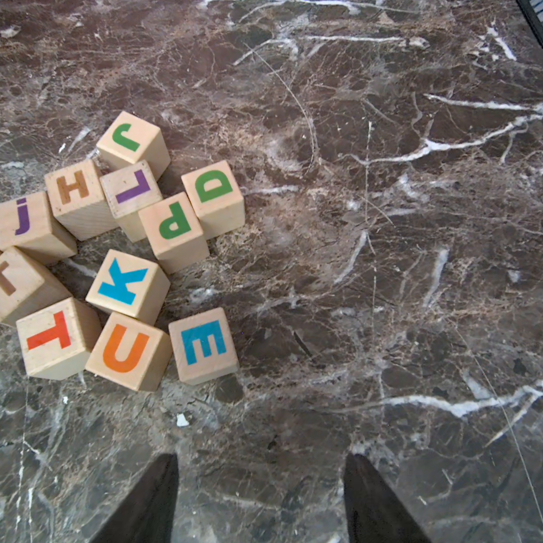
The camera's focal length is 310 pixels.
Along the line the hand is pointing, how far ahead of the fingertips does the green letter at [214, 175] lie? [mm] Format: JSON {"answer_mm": 135}
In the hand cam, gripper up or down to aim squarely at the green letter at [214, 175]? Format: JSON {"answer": "up"}
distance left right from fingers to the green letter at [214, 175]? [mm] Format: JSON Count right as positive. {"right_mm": -28}
